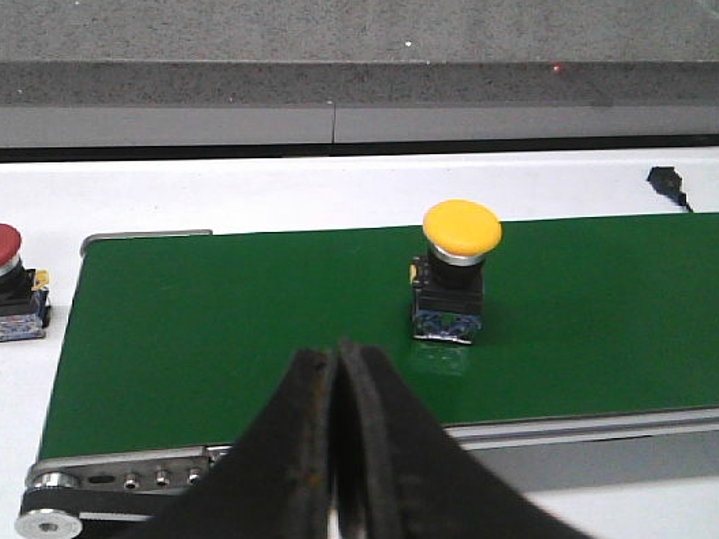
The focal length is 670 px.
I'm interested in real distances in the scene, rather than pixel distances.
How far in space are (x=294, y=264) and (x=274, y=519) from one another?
344 mm

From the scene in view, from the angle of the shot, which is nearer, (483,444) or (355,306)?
(483,444)

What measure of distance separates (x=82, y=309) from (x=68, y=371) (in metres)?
0.04

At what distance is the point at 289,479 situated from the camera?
0.07 metres

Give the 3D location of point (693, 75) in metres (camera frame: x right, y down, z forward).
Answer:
(0.290, -0.169, 0.592)

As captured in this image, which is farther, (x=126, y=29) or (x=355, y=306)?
(x=126, y=29)

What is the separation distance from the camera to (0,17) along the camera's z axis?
55.6 centimetres

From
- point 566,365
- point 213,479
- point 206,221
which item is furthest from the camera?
point 206,221

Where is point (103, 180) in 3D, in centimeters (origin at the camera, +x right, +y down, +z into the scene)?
(-21.8, -7.5, 56.1)

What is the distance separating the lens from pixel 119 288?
38.3 centimetres

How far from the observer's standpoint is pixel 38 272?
0.43 m

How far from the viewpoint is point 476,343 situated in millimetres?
373

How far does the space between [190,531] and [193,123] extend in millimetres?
547

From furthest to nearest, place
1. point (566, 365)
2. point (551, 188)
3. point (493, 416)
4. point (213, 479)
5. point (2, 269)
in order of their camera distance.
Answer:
point (551, 188), point (2, 269), point (566, 365), point (493, 416), point (213, 479)

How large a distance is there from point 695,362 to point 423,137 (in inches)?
12.68

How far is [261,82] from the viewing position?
547 millimetres

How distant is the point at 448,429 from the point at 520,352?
6.5cm

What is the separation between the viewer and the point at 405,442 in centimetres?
8.3

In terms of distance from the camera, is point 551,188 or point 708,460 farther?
point 551,188

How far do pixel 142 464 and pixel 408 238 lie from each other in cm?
21.0

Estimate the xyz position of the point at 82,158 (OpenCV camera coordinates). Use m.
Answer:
(-0.245, -0.098, 0.582)

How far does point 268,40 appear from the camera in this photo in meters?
0.56

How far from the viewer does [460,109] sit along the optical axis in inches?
23.53
